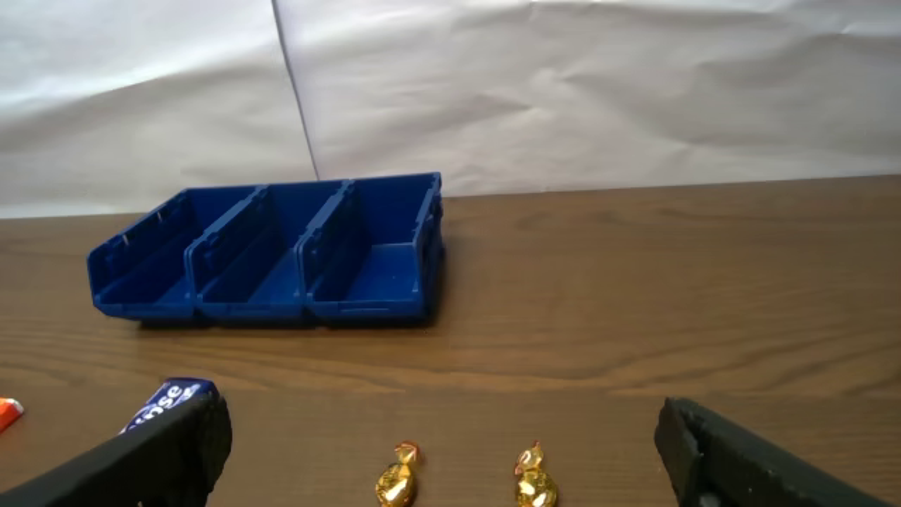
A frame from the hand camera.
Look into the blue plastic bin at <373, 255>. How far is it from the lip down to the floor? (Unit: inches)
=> 3.1
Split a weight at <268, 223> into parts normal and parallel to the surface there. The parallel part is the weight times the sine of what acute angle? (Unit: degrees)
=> 88
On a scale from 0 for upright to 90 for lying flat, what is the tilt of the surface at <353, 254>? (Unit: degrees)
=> 4
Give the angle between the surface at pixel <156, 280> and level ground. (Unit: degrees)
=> 84
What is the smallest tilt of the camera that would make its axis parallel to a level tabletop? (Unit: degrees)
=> 30
